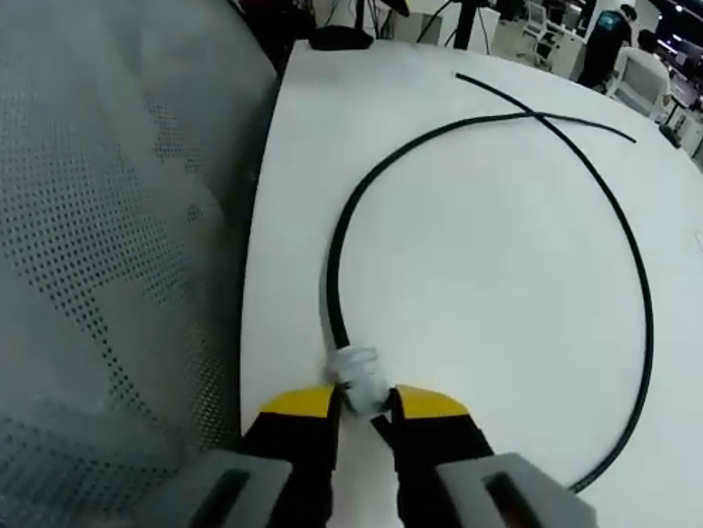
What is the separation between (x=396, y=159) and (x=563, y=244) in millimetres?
145

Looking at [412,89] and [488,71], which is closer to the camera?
[412,89]

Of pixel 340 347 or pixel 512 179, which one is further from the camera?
pixel 512 179

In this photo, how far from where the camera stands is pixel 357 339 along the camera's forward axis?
0.142 metres

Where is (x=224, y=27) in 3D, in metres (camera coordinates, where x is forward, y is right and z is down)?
(0.207, -0.133, -0.233)

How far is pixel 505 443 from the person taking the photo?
0.112 m

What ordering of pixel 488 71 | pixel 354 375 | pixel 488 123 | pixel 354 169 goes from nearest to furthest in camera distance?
pixel 354 375, pixel 354 169, pixel 488 123, pixel 488 71

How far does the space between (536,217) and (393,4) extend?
0.753ft

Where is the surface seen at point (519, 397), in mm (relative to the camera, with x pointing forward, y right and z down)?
(124, 85, 69)

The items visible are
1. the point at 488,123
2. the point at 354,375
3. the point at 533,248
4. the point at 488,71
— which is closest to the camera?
the point at 354,375

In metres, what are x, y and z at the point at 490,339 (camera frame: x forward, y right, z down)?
(0.143, 0.073, 0.040)

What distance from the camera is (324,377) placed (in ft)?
0.431

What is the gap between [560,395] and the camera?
0.123m

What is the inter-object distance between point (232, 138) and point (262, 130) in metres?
0.052

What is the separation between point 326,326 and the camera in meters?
0.145

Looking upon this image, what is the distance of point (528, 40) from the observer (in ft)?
8.666

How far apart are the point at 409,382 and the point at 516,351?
0.063 m

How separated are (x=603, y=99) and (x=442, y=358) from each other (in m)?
0.766

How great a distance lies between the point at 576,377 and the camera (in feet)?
0.419

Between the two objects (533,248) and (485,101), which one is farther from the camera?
(485,101)

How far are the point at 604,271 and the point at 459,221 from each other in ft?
0.427

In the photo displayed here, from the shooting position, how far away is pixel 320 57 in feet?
1.147

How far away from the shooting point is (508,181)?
0.704 ft
